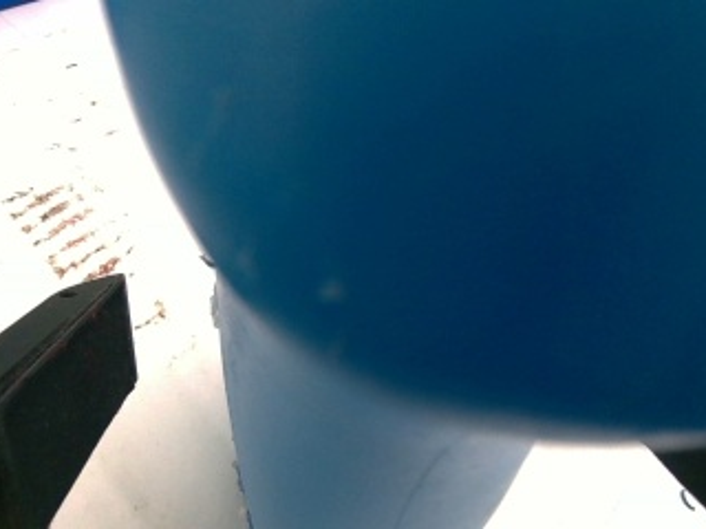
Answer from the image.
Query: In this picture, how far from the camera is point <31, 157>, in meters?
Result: 0.228 meters
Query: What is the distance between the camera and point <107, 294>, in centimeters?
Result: 8.4 centimeters
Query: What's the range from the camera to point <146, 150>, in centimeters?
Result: 24.1 centimeters
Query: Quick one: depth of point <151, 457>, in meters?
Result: 0.147 meters
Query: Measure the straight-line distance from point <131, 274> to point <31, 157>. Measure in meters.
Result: 0.099 meters
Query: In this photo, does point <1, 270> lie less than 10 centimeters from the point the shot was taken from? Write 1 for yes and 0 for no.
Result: 0
